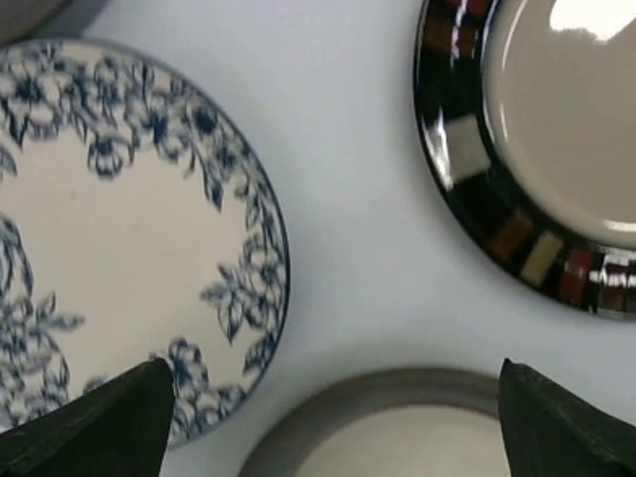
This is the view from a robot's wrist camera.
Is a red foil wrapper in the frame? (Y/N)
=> N
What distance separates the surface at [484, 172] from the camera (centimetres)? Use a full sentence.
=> The surface at [484, 172] is at a depth of 29.6 cm.
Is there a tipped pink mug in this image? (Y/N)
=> N
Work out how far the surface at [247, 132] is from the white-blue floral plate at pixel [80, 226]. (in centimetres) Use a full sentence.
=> The distance of the surface at [247, 132] from the white-blue floral plate at pixel [80, 226] is about 10.4 cm.
